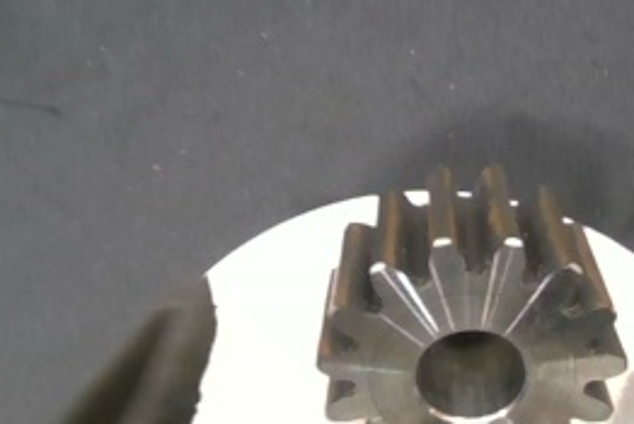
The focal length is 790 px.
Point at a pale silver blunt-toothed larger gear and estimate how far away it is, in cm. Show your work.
Location: (473, 354)
Edge pixels: (321, 354), (612, 301)
Span in the image = sqrt((612 - 321)^2 + (354 - 301)^2) = 296 px
Actual span: about 4.0 cm
Depth = focal length * actual span / span in the image = 790 * 4.0 / 296 = 10.7 cm
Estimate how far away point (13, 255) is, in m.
0.167
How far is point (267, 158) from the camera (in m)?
0.159
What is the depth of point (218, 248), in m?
0.162
